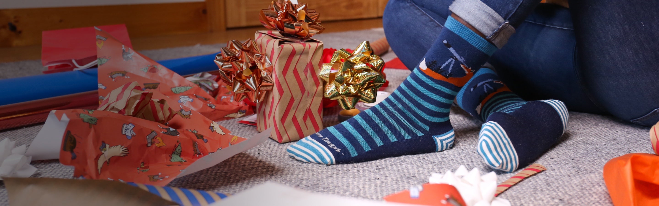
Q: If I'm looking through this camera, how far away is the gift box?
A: about 82.4 centimeters
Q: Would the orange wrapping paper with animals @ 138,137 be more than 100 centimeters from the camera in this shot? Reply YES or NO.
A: NO
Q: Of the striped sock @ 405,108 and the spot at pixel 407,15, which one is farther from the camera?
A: the spot at pixel 407,15
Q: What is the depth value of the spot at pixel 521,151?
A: about 72.3 centimeters
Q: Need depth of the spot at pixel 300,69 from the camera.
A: about 82.5 centimeters
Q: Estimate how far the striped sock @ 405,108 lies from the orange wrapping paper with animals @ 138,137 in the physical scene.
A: about 38.0 centimeters
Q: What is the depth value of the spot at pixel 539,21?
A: about 88.7 centimeters
